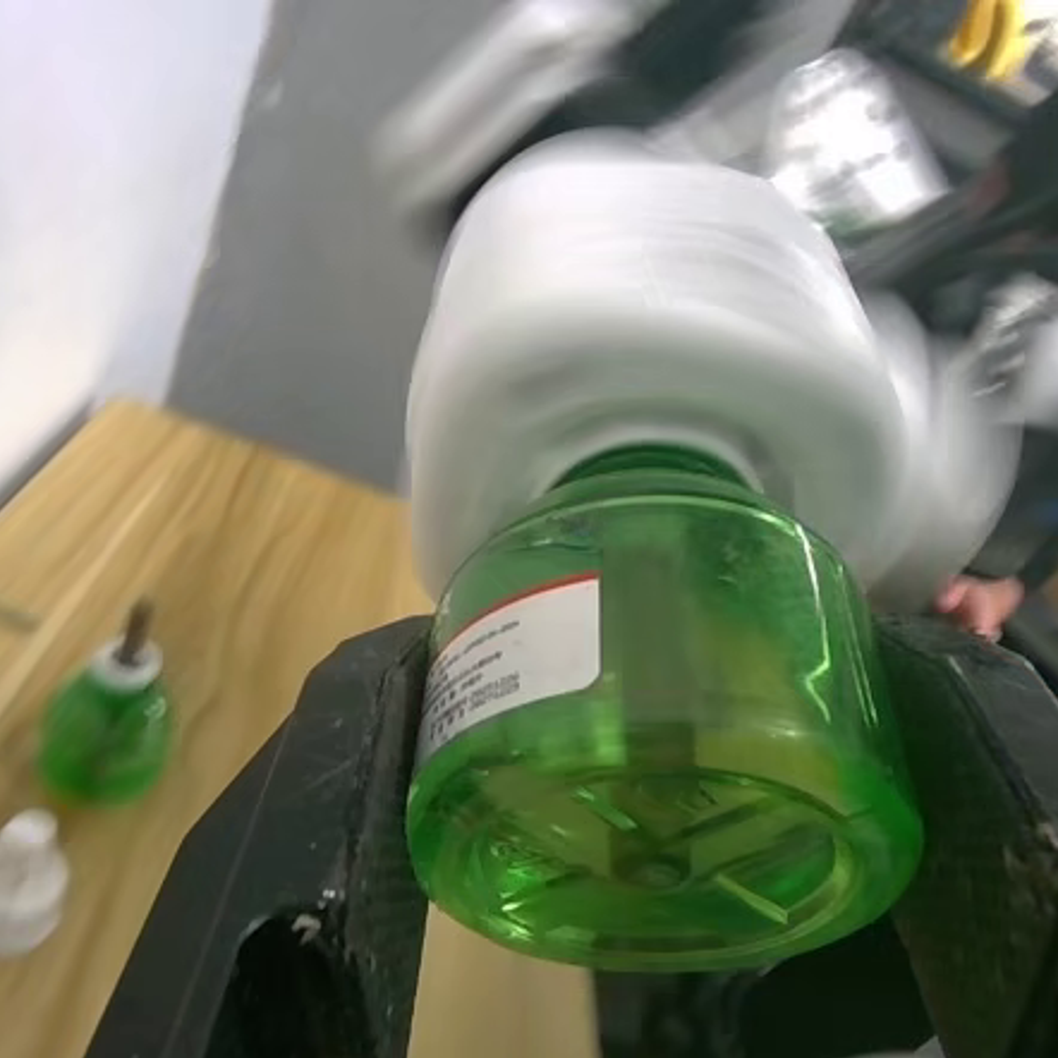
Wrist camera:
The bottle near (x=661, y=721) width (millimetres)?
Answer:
Something like 37mm.
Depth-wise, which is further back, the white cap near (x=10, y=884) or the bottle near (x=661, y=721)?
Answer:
The white cap is further.
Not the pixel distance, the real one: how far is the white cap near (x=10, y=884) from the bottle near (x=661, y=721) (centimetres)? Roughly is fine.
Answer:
Around 27cm, point to point.
